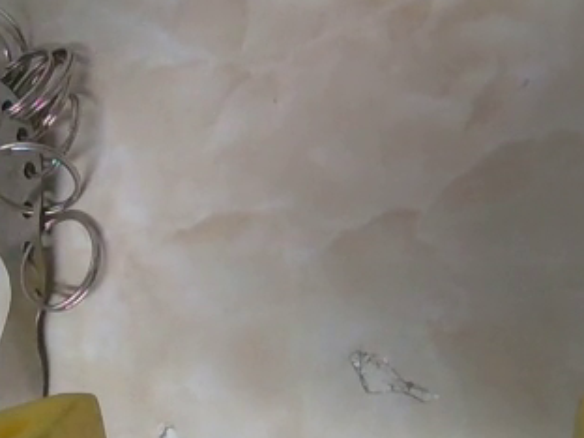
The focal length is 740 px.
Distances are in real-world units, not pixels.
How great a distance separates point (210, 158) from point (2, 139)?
64 mm

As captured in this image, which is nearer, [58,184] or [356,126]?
[356,126]

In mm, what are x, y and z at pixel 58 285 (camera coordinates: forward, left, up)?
(186, 57, -16)

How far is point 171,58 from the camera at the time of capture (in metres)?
0.170

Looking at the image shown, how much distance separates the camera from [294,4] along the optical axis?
0.152 meters

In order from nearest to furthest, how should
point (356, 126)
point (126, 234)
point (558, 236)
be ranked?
1. point (558, 236)
2. point (356, 126)
3. point (126, 234)

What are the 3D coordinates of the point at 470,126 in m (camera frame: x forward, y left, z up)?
(0.130, -0.032, 0.017)

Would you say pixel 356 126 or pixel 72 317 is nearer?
pixel 356 126

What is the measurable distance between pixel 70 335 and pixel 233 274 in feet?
0.167

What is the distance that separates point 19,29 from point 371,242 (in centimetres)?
12.1

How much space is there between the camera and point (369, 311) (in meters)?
0.140

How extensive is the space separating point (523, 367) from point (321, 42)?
73 millimetres

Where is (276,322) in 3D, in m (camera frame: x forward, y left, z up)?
(0.151, 0.003, -0.021)

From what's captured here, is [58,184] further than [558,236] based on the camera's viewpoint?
Yes

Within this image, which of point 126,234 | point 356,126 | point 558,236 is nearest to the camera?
point 558,236

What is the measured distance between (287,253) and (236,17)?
5.3cm

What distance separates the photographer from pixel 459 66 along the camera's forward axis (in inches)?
5.18

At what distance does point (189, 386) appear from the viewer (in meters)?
0.162

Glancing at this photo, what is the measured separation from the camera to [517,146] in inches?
4.94

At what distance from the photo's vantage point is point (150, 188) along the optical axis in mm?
171

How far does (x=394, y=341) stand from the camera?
137mm

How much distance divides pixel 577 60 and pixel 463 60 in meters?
0.020

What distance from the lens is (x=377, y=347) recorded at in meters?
0.139
